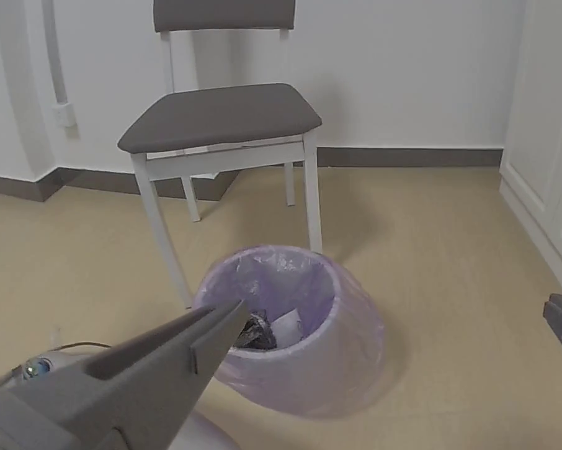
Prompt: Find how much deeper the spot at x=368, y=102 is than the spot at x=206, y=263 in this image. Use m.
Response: How much farther the spot at x=368, y=102 is than the spot at x=206, y=263 from the camera: 0.194 metres.

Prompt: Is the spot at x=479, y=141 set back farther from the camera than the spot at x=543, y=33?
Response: Yep.

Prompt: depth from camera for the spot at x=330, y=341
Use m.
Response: From the lens, the spot at x=330, y=341 is about 0.449 metres away.

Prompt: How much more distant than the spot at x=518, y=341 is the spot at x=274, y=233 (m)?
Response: From the camera, the spot at x=274, y=233 is more distant than the spot at x=518, y=341 by 0.458 metres.

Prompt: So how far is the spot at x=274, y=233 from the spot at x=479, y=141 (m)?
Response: As the crow flies, the spot at x=274, y=233 to the spot at x=479, y=141 is 0.915 metres.

